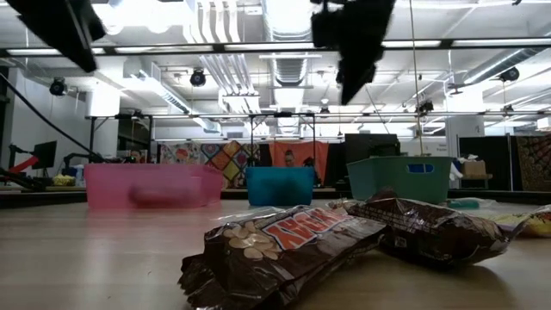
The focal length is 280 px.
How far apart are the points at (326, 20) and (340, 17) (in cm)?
6.8
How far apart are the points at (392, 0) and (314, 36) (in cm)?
12.1
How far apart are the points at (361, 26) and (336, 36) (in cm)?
8.6
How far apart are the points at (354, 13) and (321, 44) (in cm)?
12.7
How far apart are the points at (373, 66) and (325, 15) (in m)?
0.13
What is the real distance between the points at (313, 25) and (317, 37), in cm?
2.3
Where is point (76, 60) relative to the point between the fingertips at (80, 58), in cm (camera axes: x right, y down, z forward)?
-0.9, -0.1, 0.8
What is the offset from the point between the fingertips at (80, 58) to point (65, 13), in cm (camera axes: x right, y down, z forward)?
0.0, -3.0, -1.7
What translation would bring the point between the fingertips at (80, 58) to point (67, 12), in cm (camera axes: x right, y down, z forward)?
0.1, -3.1, -1.7
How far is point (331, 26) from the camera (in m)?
0.42
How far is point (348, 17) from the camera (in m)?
0.35
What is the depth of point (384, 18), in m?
0.34
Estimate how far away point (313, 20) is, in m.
0.42
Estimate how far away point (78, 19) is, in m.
0.26
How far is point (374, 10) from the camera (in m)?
0.34
